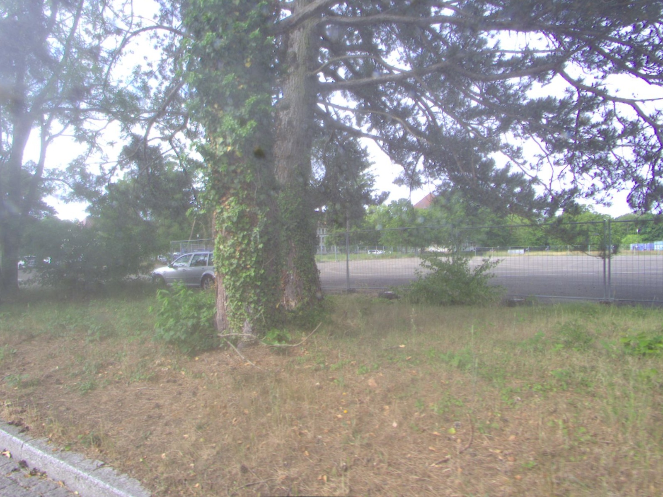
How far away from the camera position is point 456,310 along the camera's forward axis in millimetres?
8642

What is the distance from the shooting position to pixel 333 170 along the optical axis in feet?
41.6

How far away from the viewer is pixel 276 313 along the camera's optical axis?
481cm

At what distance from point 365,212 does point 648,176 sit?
8279mm

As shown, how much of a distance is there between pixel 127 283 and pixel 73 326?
22.4 feet

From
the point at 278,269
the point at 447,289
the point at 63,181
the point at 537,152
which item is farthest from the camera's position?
the point at 63,181

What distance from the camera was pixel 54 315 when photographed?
685cm

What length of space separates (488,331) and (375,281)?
1340 cm

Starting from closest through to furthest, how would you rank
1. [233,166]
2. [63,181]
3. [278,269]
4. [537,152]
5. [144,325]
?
1. [233,166]
2. [278,269]
3. [144,325]
4. [537,152]
5. [63,181]

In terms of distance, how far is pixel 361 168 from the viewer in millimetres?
15670

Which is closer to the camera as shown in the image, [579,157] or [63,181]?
[579,157]

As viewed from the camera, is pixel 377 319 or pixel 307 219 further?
pixel 307 219

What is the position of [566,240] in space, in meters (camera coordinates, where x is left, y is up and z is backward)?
(-4.88, 0.15, -8.83)

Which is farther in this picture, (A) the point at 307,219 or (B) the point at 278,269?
(A) the point at 307,219

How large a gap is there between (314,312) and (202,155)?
247 cm

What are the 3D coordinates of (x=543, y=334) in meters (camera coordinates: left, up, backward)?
(-2.77, -1.10, -5.52)

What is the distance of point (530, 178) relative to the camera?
10.4 m

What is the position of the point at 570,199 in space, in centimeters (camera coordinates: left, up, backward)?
(-504, 101, -897)

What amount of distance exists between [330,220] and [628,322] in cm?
1013

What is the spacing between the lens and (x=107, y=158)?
1006cm

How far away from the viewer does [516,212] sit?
9.69 metres

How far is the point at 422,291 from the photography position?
1008cm

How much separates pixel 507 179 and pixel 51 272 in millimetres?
12078
